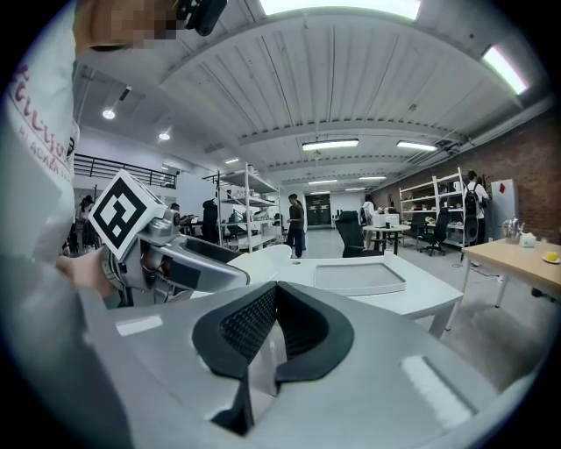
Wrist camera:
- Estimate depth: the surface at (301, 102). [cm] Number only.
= 156.7
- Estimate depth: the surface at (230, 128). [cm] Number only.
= 205.5
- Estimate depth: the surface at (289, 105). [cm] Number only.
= 164.0
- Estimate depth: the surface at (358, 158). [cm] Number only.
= 345.9
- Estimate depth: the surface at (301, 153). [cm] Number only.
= 335.3
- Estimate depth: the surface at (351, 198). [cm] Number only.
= 491.0
